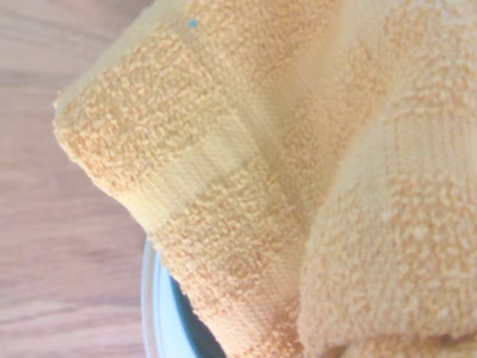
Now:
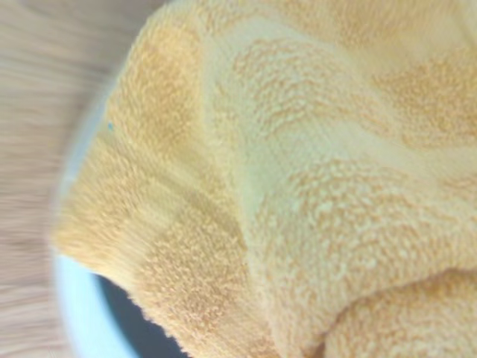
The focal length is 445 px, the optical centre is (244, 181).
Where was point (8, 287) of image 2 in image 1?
[62, 307]
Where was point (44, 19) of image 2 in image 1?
out of view
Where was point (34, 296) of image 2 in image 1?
[95, 319]
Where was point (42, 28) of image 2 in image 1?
out of view
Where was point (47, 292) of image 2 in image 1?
[111, 315]
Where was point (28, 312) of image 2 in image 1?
[87, 338]
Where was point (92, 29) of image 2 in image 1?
out of view
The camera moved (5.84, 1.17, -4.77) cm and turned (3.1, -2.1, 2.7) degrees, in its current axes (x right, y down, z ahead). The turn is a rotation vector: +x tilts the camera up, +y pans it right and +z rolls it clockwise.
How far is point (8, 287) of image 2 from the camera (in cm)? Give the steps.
Same point in image 1: (62, 307)
Lens distortion: small
With the camera's turn undone = (62, 307) rotated by (-3.1, 2.1, -2.7) degrees = (84, 340)
Shift in x = 84 − 8 = 76 px
Pixels from centre = 84 − 244 = -160 px
Depth = (focal length × move right − pixels from centre × move ahead) / shift = (445 × 5.84 − (-160) × (-4.77)) / 76 = (2598.8 − 763.2) / 76 = 1835.6 / 76 = 24.2 cm
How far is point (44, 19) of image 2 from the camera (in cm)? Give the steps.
Same point in image 1: out of view, so can't triangulate
Depth by eye ≈ 23.9 cm
